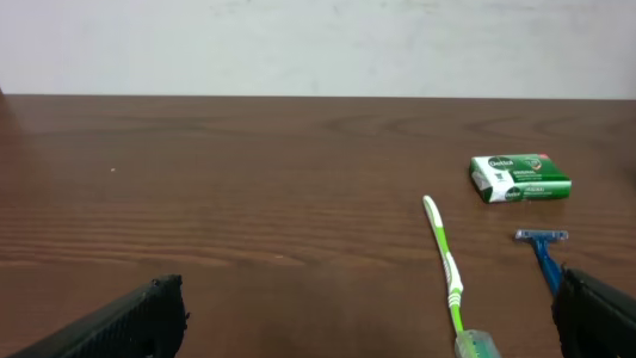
If the photo were rotated 90 degrees clockwise, which would be further left: the green toothbrush seen at [482, 349] or the blue razor seen at [538, 238]?
Options: the green toothbrush | the blue razor
the green toothbrush

With image rows numbered from the top starting at zero, is the row number of the green-and-white Dettol soap packet seen at [514, 178] larger than that of the blue razor seen at [538, 238]?
Options: no | yes
no

Reading the photo right to left like a line of Arabic text, do you come to the green-and-white Dettol soap packet seen at [514, 178] before or after the photo's centre?
Options: after | before
before

